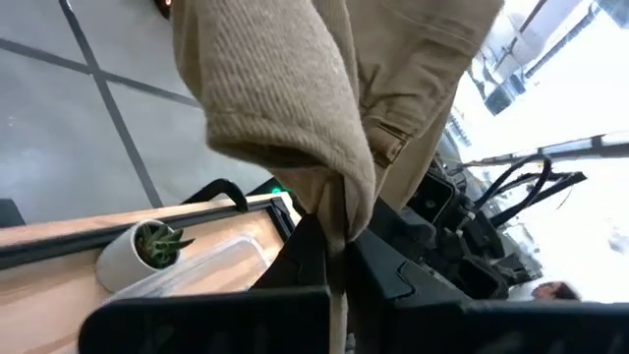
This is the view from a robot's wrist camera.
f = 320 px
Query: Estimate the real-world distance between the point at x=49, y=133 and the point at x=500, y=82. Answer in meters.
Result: about 4.70 metres
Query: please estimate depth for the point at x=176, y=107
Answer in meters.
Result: about 2.59 metres
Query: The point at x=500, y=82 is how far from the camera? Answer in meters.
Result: about 4.18 metres
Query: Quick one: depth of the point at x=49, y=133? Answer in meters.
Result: about 1.52 metres
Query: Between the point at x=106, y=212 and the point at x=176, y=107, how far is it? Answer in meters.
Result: about 1.29 metres
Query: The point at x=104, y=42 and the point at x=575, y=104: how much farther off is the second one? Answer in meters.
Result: about 1.09 metres
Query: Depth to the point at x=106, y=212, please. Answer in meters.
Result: about 1.54 metres
